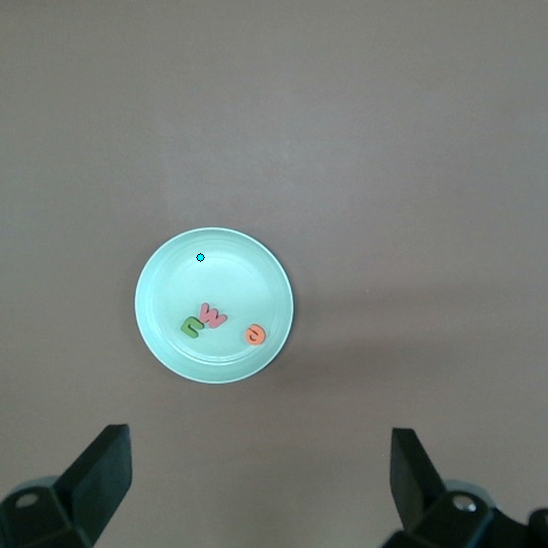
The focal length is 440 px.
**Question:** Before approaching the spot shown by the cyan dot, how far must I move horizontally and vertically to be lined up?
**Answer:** left 105 mm, up 36 mm

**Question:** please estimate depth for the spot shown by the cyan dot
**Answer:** approx. 567 mm

